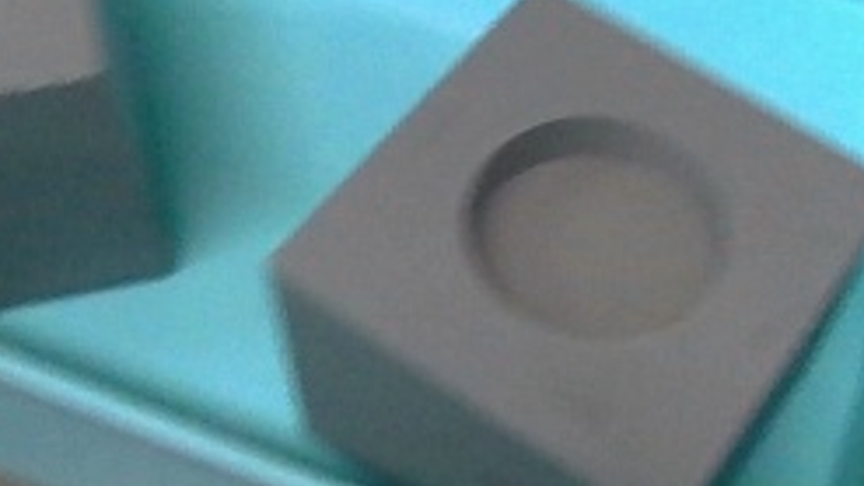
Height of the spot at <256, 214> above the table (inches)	0.0
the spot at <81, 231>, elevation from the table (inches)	1.2
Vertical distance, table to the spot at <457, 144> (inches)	3.2
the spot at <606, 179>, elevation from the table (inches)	2.8
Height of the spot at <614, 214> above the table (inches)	2.8
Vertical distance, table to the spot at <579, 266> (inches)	2.8
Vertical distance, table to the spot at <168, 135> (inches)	0.0
